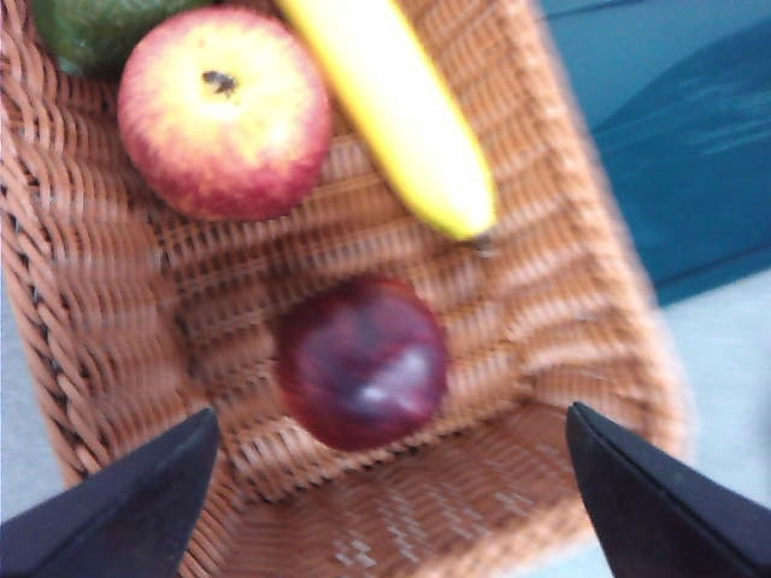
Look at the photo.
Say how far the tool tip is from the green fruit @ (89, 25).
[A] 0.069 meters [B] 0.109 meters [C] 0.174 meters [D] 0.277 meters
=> C
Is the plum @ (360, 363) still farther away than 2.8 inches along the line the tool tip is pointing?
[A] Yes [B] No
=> B
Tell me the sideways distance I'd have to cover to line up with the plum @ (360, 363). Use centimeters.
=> 1.1 centimeters left
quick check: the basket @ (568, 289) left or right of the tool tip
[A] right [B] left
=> A
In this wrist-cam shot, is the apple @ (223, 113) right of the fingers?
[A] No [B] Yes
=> A
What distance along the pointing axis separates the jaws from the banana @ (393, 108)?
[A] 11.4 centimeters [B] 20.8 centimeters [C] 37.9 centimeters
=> A
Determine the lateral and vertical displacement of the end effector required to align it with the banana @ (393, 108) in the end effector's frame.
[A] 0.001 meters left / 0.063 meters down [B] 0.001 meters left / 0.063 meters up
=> B
